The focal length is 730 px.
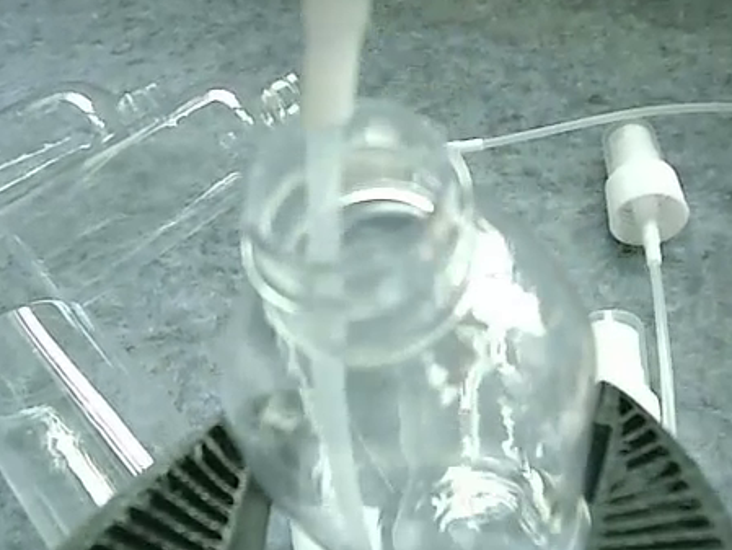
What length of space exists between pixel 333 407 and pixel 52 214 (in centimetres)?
18.1

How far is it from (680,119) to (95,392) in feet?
0.675

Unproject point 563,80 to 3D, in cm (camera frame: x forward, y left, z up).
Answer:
(26.5, -7.2, 7.1)

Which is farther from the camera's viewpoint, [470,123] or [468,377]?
[470,123]

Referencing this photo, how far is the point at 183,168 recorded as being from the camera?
0.262 metres

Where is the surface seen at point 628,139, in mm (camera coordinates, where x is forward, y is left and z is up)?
(227, -81, 42)

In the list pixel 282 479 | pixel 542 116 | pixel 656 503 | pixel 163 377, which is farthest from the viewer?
pixel 542 116

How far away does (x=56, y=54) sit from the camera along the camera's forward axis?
309 millimetres

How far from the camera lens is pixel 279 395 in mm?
115

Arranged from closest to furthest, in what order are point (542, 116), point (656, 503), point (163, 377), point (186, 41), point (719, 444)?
point (656, 503)
point (719, 444)
point (163, 377)
point (542, 116)
point (186, 41)

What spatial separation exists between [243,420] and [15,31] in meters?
0.280

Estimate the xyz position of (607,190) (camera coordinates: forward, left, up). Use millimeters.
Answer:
(226, -74, 26)

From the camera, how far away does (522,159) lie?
0.808 feet

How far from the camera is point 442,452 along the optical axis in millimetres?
111

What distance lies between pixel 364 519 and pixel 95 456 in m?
0.115

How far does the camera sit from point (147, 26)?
31.3 cm

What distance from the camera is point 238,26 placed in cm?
30.6

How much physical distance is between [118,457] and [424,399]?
12.1 cm

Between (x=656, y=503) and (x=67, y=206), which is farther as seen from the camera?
(x=67, y=206)

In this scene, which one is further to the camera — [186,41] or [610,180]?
[186,41]

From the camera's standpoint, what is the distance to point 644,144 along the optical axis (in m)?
0.223

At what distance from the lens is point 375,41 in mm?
291
